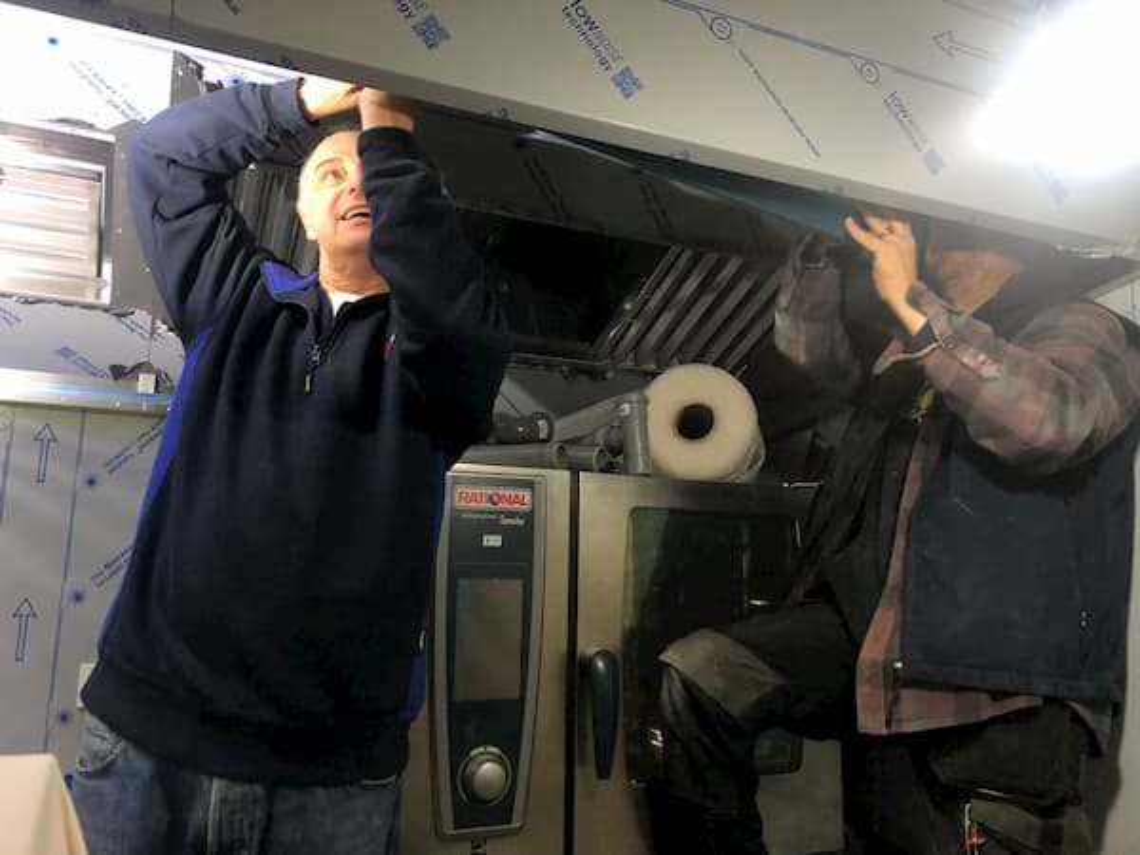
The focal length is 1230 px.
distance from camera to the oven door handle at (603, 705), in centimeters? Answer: Approx. 202.7 cm.
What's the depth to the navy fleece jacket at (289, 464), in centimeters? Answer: Approx. 157.7 cm.
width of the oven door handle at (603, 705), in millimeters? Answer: Approx. 47 mm.
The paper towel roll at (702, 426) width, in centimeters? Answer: Approx. 23.2 cm.
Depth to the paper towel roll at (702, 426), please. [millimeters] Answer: Approx. 2371 mm.
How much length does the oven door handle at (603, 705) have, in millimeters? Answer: Approx. 214 mm.
